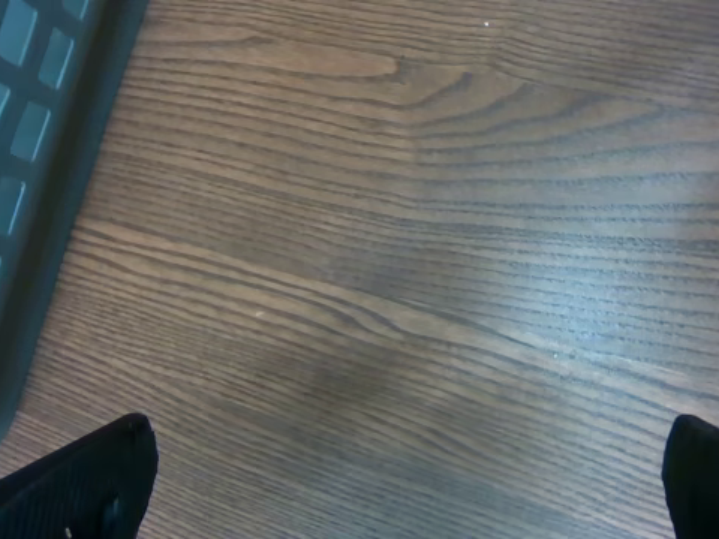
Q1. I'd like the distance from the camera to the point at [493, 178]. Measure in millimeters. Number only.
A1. 235

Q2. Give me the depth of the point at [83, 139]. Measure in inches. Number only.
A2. 10.8

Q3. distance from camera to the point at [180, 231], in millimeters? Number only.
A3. 273

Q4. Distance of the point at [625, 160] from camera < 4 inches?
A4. no

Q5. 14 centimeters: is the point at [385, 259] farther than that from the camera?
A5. yes

